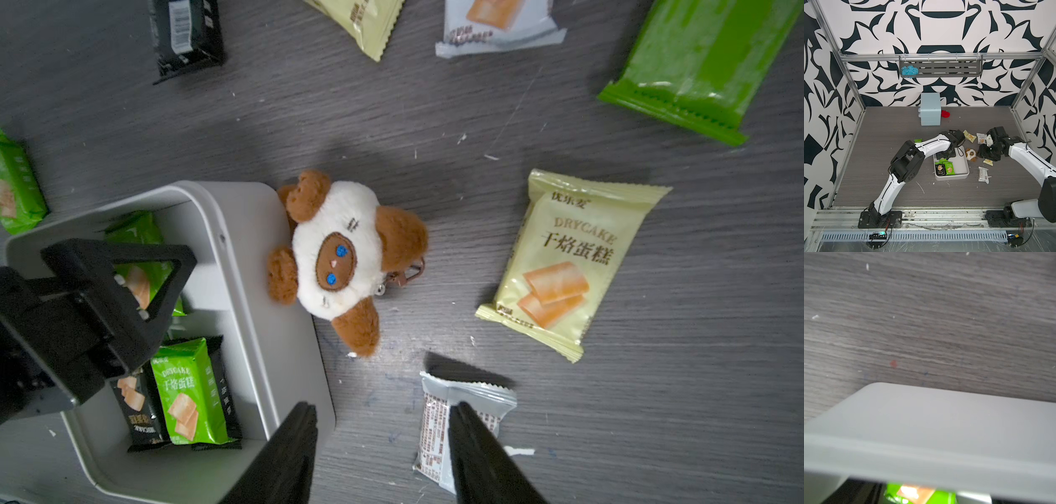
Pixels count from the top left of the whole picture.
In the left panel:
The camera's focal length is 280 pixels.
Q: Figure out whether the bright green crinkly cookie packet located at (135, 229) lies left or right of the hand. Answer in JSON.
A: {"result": "left"}
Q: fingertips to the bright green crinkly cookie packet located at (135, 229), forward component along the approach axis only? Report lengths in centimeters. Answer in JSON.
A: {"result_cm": 12.3}
